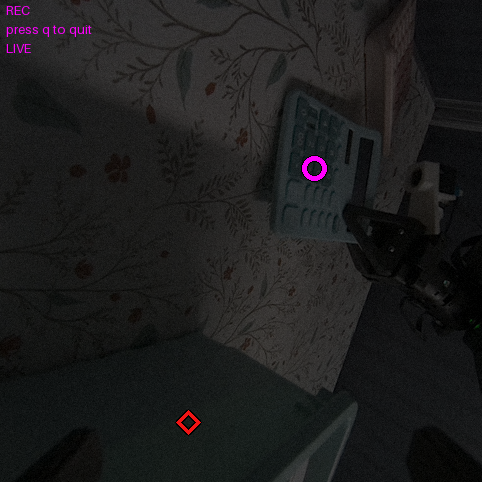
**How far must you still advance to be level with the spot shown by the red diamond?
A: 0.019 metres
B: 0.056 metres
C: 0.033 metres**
B

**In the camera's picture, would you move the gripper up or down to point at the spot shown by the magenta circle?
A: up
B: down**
A

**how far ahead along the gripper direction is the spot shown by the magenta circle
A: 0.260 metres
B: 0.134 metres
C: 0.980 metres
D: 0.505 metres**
A

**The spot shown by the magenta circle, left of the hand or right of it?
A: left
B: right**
B

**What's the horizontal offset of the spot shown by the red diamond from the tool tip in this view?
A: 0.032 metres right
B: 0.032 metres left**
B

